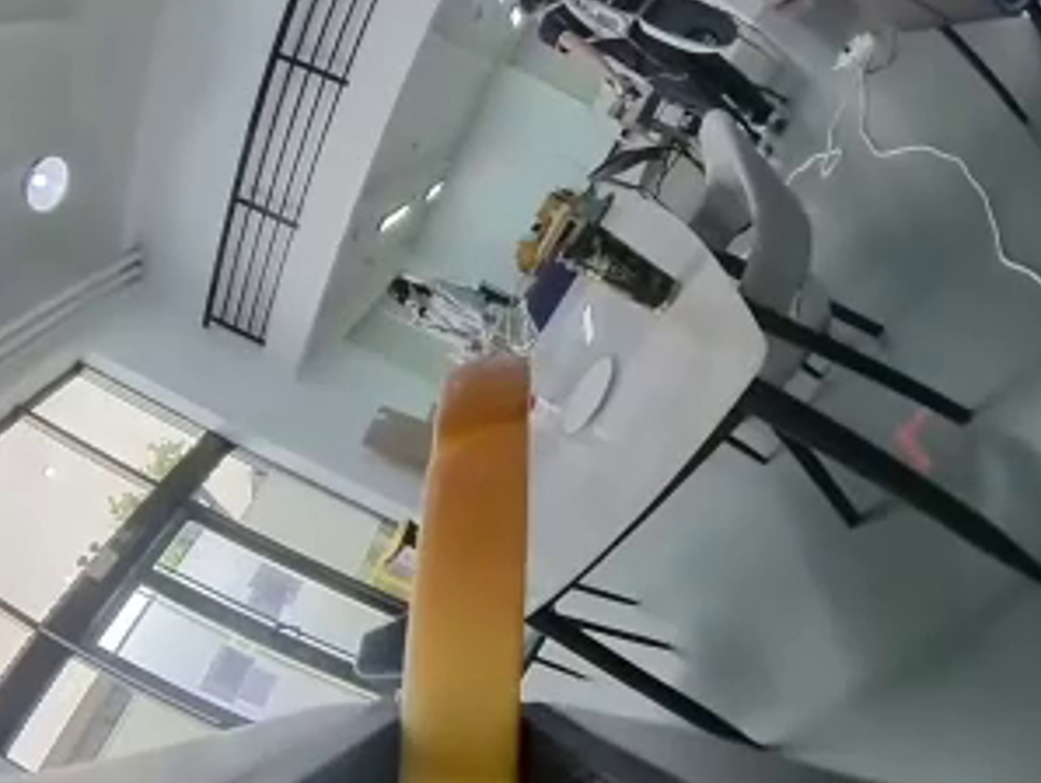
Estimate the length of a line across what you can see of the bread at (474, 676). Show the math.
True size ≈ 2.4 cm
Edges: (401, 672), (523, 679)
Apparent size = √((523 − 401)² + (679 − 672)²) = 122 px
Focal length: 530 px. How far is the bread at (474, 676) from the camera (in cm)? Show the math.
Depth = focal length × true size ÷ apparent size = 530 × 2.4 ÷ 122 = 10.4 cm
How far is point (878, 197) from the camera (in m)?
1.391
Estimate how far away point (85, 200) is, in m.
4.609
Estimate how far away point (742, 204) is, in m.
1.047
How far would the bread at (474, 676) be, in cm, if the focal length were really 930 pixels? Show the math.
Depth = focal length × true size ÷ apparent size = 930 × 2.4 ÷ 122 = 18.3 cm
